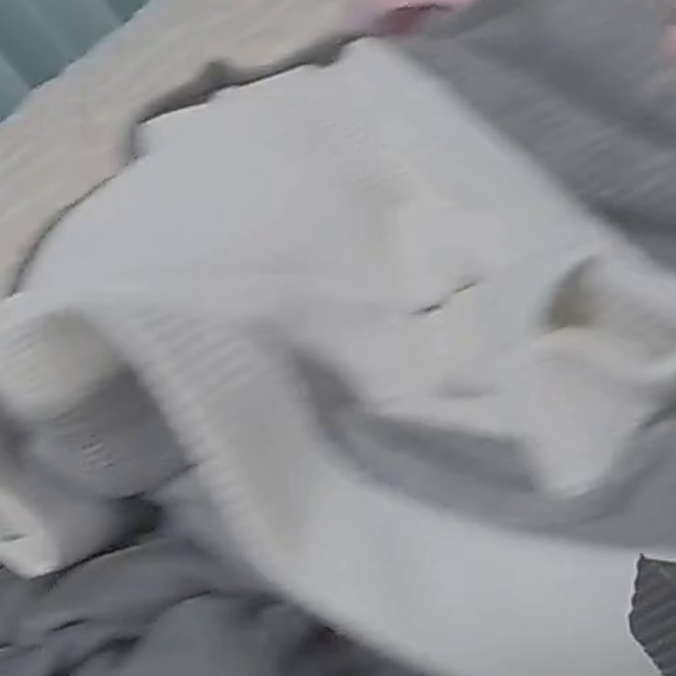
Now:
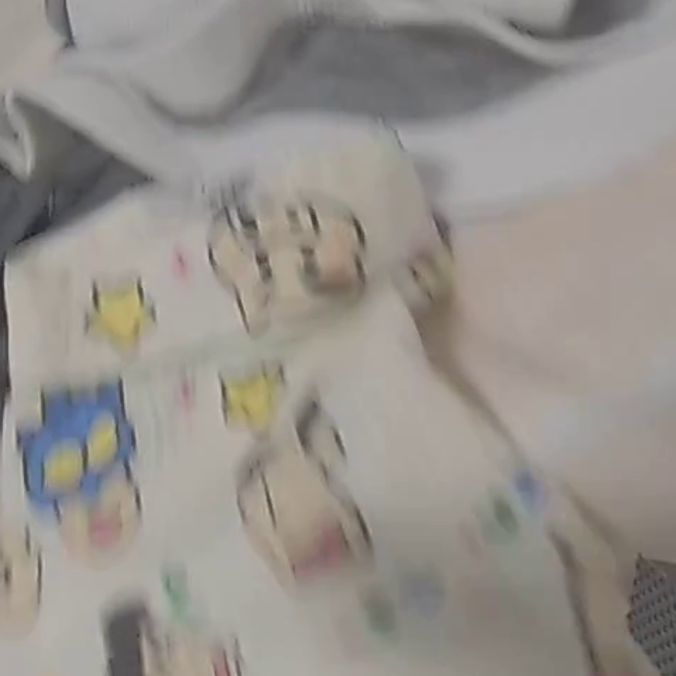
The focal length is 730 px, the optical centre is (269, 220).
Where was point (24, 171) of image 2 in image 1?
[26, 595]
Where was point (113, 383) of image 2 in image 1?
out of view
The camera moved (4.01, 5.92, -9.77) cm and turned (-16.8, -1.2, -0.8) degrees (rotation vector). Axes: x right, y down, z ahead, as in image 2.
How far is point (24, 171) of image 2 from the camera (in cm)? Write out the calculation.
In image 1: (26, 595)
Lens distortion: too large to triangulate
Depth ~ 28.0 cm
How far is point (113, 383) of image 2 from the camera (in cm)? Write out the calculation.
In image 1: out of view, so can't triangulate
Depth ~ 21.5 cm
